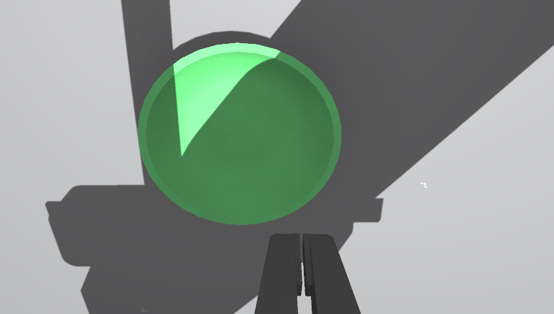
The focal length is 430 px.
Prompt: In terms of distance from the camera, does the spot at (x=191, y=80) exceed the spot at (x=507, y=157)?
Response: no

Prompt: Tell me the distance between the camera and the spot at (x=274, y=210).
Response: 181 millimetres

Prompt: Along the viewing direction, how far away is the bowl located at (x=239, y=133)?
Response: 179 millimetres

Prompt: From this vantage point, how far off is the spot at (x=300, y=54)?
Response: 168 millimetres

